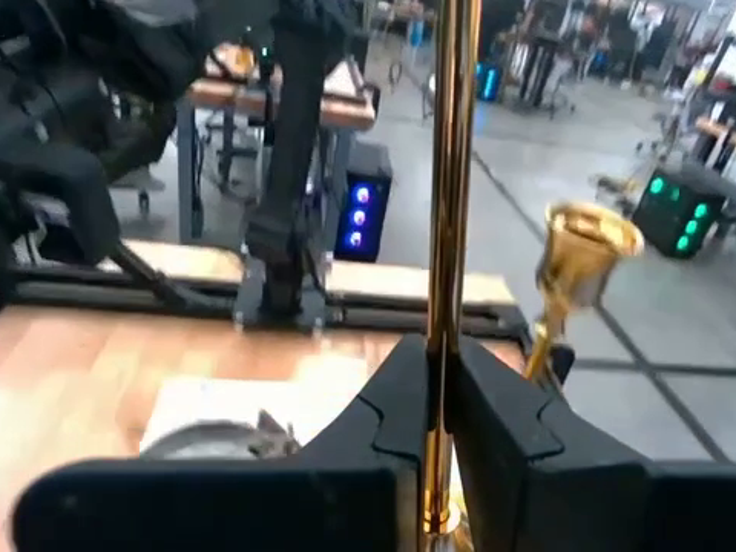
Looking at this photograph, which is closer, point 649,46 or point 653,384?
point 653,384

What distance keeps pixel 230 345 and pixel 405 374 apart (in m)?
0.612

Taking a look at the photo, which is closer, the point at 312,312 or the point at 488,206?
the point at 312,312

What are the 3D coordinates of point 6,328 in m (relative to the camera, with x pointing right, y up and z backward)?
(-0.438, -0.064, -0.626)

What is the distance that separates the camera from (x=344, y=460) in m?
0.058

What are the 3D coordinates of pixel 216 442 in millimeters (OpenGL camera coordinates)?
(-73, -81, -247)

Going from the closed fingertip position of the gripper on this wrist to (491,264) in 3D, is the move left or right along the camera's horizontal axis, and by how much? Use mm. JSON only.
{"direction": "right", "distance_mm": 690}

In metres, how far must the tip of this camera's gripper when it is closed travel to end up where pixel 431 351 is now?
0.011

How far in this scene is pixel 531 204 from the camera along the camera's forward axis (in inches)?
144.72

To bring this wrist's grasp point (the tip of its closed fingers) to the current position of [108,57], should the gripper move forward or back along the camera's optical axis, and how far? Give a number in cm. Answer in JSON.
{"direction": "forward", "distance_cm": 20.3}

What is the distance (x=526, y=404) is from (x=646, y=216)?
12.945 feet

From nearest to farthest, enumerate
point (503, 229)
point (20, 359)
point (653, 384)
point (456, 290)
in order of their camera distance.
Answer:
point (456, 290) < point (20, 359) < point (653, 384) < point (503, 229)

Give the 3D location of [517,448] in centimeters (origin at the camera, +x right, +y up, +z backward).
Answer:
(1.9, -2.2, -6.1)

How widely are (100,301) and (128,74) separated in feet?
1.430

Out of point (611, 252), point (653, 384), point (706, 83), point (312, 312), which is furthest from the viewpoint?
point (706, 83)

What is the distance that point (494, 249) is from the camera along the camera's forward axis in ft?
9.712

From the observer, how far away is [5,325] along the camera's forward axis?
2.071 ft

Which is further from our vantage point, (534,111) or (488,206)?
(534,111)

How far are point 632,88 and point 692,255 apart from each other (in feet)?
9.491

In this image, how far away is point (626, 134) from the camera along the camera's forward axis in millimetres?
5400

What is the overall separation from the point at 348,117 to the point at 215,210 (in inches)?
34.67

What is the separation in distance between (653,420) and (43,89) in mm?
2226

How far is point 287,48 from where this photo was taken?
0.526 metres

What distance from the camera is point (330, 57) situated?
53.9 cm

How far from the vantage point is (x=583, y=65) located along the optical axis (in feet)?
18.289

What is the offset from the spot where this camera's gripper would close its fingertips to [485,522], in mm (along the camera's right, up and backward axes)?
(2, -20, 32)

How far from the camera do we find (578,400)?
1.967 meters
